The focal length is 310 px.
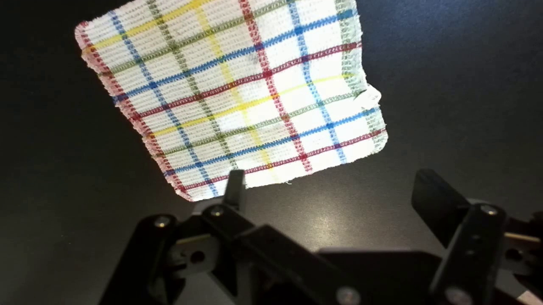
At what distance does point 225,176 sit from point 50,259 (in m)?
0.374

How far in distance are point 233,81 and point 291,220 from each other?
0.217 meters

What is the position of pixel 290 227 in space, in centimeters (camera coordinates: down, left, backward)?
(10.9, -2.6, -45.9)

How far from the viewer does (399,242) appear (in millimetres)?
462

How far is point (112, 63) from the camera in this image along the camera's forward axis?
342 millimetres

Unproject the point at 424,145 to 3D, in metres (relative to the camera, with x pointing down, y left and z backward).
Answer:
(-0.009, -0.180, -0.370)

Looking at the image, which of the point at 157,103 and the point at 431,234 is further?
the point at 431,234

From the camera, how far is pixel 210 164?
1.327 ft

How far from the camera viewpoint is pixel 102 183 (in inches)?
17.15

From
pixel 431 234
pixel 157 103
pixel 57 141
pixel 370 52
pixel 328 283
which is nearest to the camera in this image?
pixel 328 283

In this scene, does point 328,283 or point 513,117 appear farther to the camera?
point 513,117

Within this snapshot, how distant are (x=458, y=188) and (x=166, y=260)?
411 millimetres

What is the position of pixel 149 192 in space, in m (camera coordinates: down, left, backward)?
(0.055, 0.173, -0.438)

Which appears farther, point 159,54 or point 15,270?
point 15,270

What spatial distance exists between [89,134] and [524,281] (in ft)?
1.421

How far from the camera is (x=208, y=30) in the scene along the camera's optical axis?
31.6cm

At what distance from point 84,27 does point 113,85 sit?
63 millimetres

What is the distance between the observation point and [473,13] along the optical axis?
0.292 metres

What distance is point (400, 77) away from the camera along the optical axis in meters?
0.328

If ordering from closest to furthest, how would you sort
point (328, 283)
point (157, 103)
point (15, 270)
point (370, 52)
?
point (328, 283)
point (370, 52)
point (157, 103)
point (15, 270)

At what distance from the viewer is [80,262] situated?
536 mm

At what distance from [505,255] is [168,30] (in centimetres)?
32.5

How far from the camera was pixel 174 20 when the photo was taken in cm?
31.3
